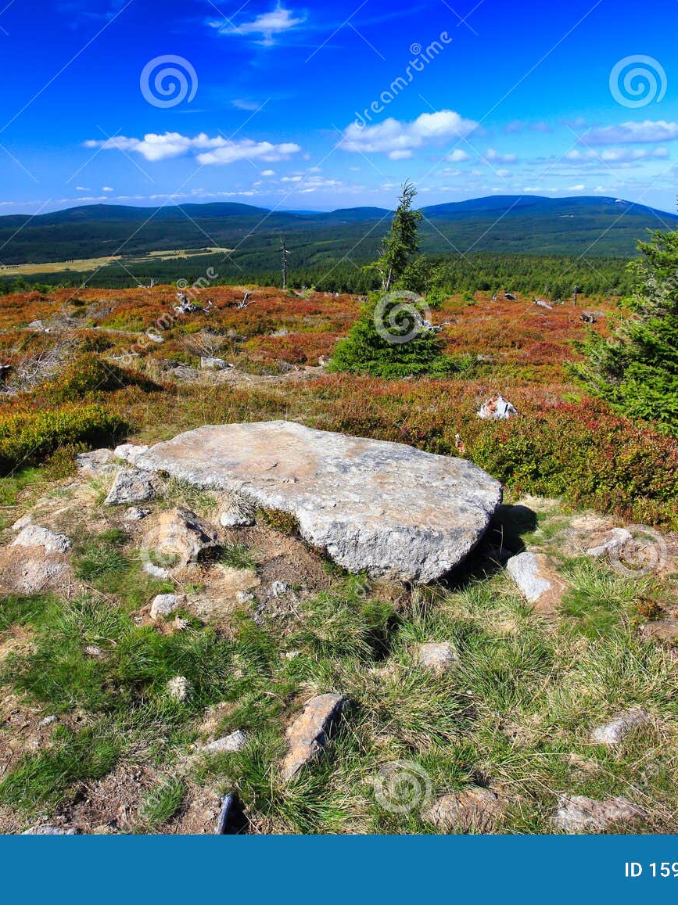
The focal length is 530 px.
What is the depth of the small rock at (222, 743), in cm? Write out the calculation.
Endpoints: (205, 753), (246, 733)
Real size ≈ 34.5 cm
Apparent size = sqrt((246 - 205)^2 + (753 - 733)^2) = 46 px
Distance = focal length * real size / apparent size = 530 * 34.5 / 46 = 397.5 cm
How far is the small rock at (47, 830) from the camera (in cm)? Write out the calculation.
Endpoints: (21, 832), (79, 832)
Real size ≈ 37.4 cm
Apparent size = 79 - 21 = 58 px
Distance = focal length * real size / apparent size = 530 * 37.4 / 58 = 341.8 cm
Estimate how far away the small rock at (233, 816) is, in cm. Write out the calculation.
Endpoints: (231, 792), (231, 834)
Real size ≈ 28.6 cm
Apparent size = 834 - 792 = 42 px
Distance = focal length * real size / apparent size = 530 * 28.6 / 42 = 360.9 cm
